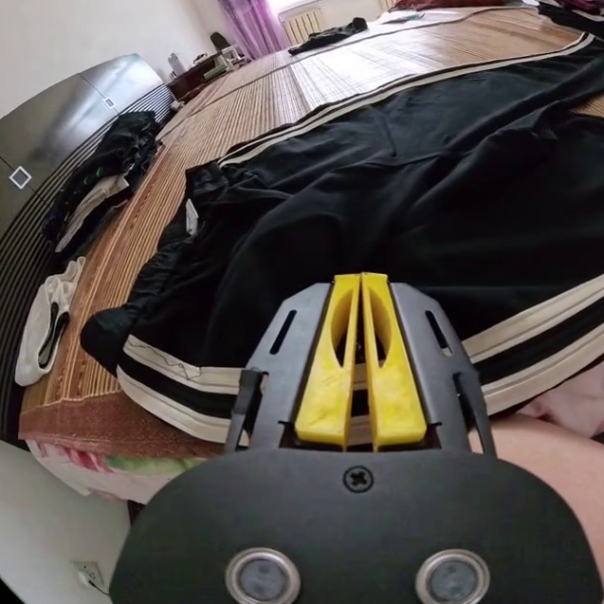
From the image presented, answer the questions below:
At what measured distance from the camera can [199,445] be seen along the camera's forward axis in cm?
21.9

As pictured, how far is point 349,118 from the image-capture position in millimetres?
401

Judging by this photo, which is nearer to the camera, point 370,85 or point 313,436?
point 313,436

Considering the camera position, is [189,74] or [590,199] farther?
[189,74]

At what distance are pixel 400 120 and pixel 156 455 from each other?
1.789ft

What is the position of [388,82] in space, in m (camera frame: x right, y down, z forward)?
(0.175, -0.498, 0.455)

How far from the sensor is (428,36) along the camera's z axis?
0.607m

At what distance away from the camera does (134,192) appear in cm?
74.2

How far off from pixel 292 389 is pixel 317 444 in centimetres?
1.7

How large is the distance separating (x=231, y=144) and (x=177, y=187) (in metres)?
0.164

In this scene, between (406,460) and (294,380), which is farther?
(294,380)

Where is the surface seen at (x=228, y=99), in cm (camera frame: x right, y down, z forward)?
(-36.7, -85.4, 94.3)

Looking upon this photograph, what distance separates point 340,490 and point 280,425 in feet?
0.082

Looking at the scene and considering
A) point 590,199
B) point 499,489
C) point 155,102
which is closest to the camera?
point 499,489

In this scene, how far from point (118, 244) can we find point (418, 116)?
0.683 metres

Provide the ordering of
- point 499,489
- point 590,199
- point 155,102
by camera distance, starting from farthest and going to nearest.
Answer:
point 155,102 → point 590,199 → point 499,489

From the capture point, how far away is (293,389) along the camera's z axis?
76 mm

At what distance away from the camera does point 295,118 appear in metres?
0.515

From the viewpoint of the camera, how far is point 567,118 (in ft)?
0.612

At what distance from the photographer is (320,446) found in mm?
67

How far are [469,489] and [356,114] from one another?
0.522 metres

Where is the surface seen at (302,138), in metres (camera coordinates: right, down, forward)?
(-0.008, -0.280, 0.412)

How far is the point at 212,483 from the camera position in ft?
0.171
